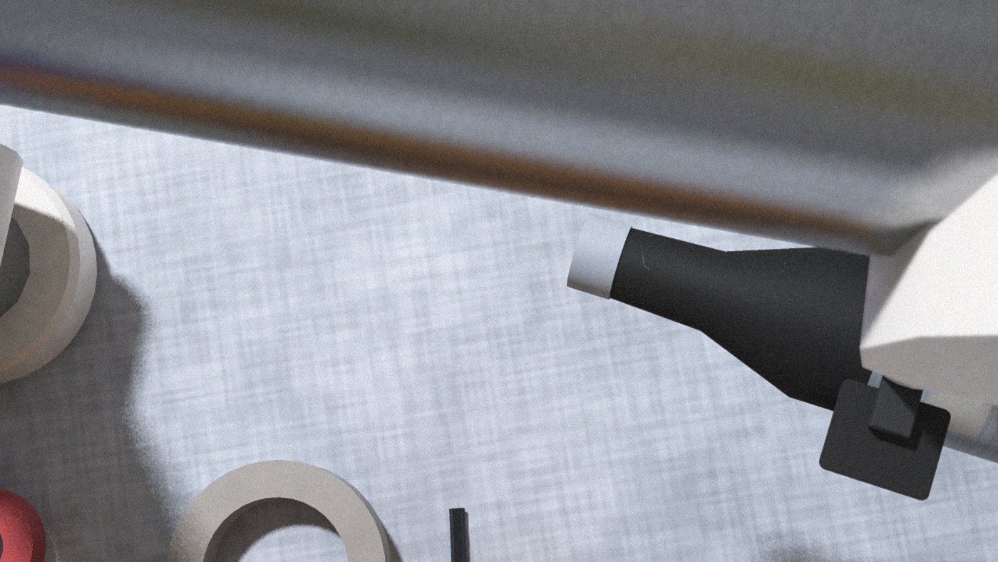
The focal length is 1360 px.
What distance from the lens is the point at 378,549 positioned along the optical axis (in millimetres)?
700

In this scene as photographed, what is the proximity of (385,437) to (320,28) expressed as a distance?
55.9 cm

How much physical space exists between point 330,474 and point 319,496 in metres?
0.01

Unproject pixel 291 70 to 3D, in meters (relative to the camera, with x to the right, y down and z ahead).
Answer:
(-0.030, -0.030, 0.193)

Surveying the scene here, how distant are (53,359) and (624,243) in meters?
0.38

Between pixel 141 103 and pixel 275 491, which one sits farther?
pixel 275 491

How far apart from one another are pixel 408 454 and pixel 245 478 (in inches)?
3.43

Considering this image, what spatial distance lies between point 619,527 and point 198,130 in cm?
54.5

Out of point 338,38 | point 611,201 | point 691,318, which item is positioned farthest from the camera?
point 691,318

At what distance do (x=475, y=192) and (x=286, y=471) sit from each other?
18.4 cm

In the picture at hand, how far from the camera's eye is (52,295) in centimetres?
72.0

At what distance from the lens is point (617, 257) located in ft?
1.68

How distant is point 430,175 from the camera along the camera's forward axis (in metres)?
0.21

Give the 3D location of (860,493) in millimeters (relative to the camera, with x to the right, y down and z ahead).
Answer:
(191, 112, 718)

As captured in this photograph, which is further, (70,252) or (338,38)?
(70,252)

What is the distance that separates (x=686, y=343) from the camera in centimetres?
73.6

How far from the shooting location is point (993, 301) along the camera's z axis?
19.4cm

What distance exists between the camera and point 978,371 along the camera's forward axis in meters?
0.23

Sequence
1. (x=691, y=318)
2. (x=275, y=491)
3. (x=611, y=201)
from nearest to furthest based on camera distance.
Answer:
(x=611, y=201) → (x=691, y=318) → (x=275, y=491)

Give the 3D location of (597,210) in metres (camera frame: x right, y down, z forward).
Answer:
(0.054, -0.039, 0.751)

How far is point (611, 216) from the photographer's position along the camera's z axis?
75.0 cm

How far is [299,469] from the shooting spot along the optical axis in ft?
2.33

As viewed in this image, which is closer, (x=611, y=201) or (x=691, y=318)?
(x=611, y=201)
